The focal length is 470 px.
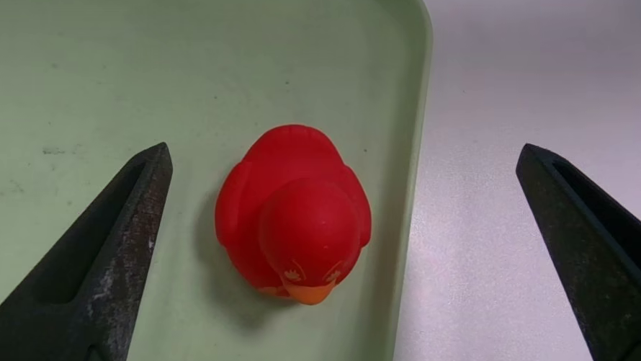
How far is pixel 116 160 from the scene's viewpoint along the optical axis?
0.485ft

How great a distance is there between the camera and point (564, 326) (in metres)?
0.171

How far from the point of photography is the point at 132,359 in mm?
133

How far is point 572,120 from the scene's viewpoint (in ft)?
0.658

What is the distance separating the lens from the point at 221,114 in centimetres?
16.2

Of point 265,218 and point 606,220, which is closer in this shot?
point 606,220

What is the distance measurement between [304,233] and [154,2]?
4.45 inches

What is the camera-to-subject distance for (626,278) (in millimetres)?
82

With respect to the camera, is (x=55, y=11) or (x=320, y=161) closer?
(x=320, y=161)

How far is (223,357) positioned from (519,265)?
0.362 ft

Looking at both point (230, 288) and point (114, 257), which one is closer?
point (114, 257)

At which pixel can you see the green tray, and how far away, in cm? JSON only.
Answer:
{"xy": [64, 58], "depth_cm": 15.3}

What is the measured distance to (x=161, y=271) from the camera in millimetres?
142

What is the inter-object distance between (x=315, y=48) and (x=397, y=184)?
0.202 feet

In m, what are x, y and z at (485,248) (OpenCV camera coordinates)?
(0.060, 0.025, 0.173)

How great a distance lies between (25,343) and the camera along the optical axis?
0.066 m

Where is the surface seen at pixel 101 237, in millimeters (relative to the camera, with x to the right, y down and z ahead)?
(-42, 11, 86)

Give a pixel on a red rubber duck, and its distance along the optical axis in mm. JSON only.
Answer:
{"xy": [295, 213], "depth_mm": 112}

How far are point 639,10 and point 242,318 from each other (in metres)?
0.239
